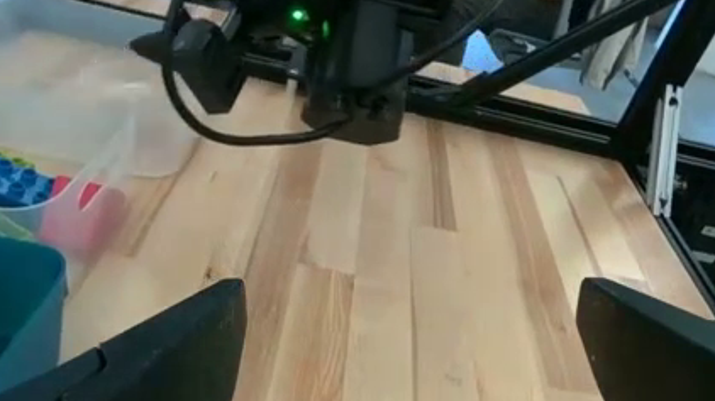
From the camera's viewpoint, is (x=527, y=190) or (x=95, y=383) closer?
(x=95, y=383)

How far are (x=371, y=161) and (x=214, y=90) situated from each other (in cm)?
23.0

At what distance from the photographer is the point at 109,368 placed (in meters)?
0.069

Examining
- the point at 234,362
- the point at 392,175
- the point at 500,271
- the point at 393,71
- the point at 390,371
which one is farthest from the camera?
the point at 392,175

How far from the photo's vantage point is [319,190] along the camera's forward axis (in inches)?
19.43

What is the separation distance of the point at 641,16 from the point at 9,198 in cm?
60.2

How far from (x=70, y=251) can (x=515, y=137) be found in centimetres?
50.5

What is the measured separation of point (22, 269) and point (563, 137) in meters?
0.584

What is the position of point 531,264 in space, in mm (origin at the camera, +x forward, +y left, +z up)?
(473, -151, -56)

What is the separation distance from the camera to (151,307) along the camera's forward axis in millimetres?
353

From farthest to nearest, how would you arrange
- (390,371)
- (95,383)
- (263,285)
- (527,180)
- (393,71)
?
(527,180), (263,285), (390,371), (393,71), (95,383)

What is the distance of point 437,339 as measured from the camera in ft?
1.251

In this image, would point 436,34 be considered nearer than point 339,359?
Yes

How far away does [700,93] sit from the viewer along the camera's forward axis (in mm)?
3499

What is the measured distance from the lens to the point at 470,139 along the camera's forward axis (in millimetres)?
639

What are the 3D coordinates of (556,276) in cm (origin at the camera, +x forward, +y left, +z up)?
(46.7, -17.1, -6.6)

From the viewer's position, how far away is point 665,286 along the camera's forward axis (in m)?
0.486

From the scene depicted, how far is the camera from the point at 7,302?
0.302 m

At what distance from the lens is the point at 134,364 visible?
0.070 meters

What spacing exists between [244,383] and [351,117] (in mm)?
169

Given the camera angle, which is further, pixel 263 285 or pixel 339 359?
pixel 263 285

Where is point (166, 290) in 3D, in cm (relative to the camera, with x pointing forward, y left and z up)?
(36.7, 12.7, -6.0)

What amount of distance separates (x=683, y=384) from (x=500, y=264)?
39.6cm
